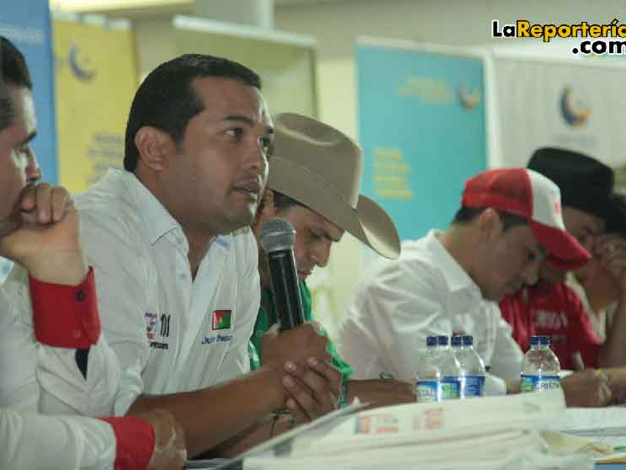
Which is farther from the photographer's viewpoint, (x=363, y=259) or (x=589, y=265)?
(x=363, y=259)

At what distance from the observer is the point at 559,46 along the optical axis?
13095 millimetres

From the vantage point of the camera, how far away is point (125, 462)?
8.39 ft

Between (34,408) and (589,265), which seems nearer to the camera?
(34,408)

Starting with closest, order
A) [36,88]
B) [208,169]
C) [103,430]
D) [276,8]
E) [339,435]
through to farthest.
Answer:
1. [339,435]
2. [103,430]
3. [208,169]
4. [36,88]
5. [276,8]

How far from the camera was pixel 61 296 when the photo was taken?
269 centimetres

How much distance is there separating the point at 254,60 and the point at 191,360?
6.54 metres

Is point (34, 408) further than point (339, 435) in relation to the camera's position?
Yes

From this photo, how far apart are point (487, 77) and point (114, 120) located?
8.36ft

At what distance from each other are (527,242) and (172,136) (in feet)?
8.59

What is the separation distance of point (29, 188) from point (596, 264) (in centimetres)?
554

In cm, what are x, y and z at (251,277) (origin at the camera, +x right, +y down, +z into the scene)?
(-13, 9, 422)

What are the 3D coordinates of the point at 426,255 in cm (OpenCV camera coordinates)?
(34, 6, 624)

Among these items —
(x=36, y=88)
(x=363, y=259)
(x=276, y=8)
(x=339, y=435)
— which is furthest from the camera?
(x=276, y=8)

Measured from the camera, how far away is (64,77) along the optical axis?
10.6 metres

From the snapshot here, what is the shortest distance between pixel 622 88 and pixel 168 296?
8762 mm

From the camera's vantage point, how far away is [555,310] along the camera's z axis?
7.60m

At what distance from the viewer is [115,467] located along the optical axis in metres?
2.54

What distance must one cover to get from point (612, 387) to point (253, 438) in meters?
1.89

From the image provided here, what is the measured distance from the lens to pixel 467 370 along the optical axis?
15.3 feet

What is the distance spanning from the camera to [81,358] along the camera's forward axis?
2.81m

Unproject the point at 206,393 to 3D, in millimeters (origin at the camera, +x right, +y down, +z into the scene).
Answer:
(-170, 253, 3316)

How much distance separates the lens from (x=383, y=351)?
6008 mm
